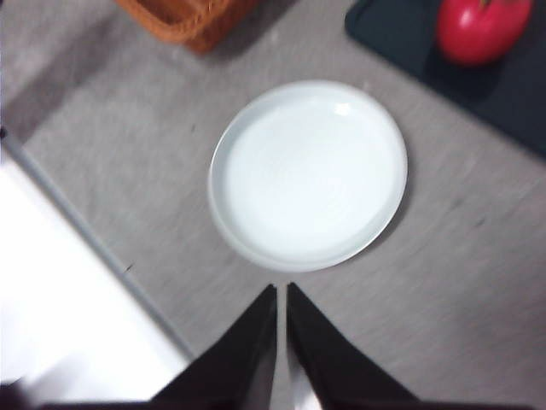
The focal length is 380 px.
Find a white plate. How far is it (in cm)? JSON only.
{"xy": [308, 172], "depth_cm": 37.7}
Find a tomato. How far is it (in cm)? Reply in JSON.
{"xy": [476, 30], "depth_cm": 32.7}
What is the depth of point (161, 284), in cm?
37.4
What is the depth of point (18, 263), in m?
0.414
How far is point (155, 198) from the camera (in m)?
0.406
